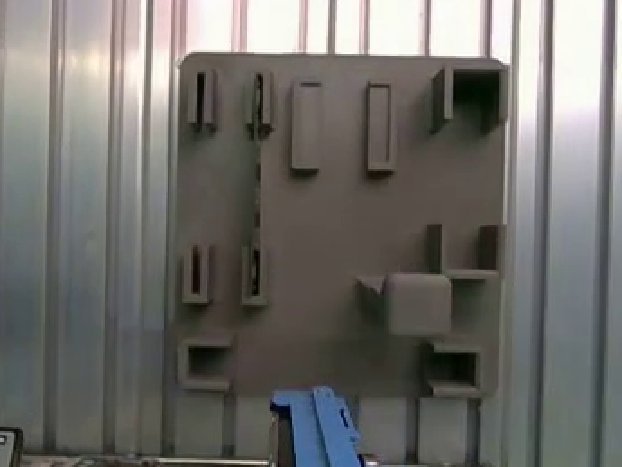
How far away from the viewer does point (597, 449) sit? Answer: Estimated at 46.4 cm.
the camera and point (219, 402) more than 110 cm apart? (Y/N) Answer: N
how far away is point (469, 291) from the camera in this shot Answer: Point (469, 291) sits about 45.6 cm away.
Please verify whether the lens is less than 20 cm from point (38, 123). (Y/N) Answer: N
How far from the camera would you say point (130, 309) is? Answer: 45.9 cm from the camera.
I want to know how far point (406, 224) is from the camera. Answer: 45.3 cm.
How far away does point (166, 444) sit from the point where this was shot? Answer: 45.9 cm, roughly.
